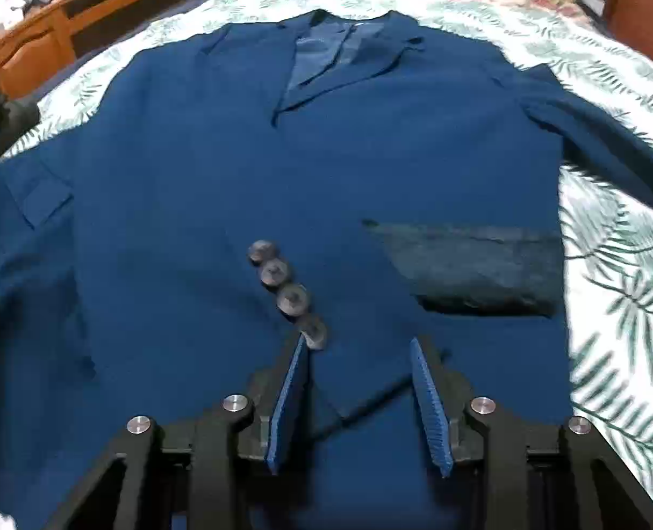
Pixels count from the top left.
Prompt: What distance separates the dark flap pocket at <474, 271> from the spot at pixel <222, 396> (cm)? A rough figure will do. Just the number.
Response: 12

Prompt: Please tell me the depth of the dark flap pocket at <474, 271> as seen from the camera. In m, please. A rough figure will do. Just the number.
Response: 0.14

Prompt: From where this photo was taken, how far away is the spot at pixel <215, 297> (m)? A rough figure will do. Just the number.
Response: 0.14

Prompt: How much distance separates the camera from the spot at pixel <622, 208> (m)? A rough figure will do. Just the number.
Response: 0.18

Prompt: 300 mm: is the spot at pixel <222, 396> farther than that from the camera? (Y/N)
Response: N

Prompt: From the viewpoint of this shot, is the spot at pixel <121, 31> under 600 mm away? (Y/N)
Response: N

